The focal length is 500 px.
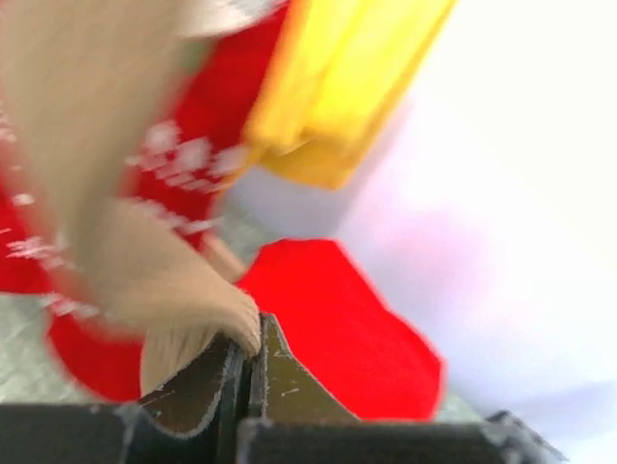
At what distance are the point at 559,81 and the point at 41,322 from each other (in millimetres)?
466

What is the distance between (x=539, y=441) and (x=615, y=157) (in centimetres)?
34.3

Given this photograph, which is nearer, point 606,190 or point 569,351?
point 606,190

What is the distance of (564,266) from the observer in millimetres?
501

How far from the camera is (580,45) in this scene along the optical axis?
0.425 m

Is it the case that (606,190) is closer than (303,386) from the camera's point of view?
No

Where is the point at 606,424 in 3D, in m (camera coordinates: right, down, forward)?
(0.331, 0.214, 0.557)

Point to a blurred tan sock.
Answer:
(126, 209)

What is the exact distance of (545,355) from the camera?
1.800ft

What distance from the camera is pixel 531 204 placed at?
0.489m

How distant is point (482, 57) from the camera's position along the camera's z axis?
45.6cm

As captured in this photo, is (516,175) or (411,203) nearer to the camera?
(516,175)

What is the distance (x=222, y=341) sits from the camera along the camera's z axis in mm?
114

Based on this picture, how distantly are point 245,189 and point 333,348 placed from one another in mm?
242

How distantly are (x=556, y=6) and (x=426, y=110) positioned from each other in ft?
0.424

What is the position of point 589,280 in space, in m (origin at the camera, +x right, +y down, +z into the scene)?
(0.274, 0.048, 0.498)

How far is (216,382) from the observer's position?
89 mm

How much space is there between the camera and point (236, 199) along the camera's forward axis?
599mm
